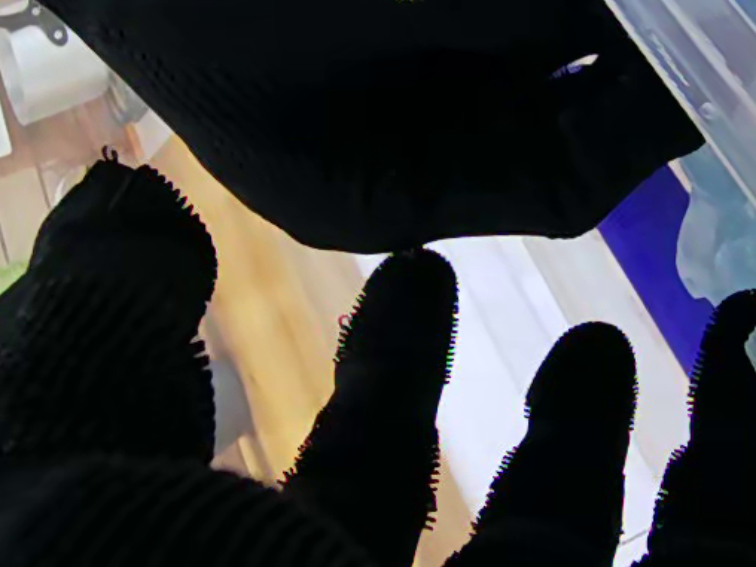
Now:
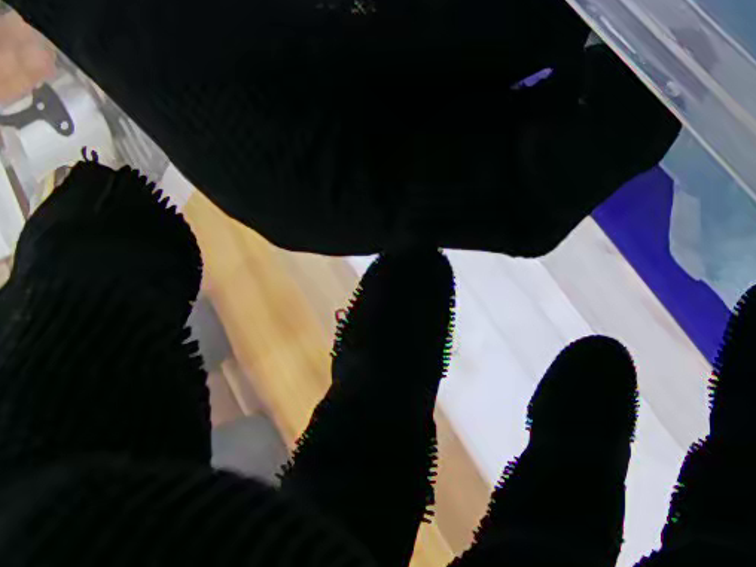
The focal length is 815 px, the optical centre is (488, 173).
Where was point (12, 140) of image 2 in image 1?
[2, 43]
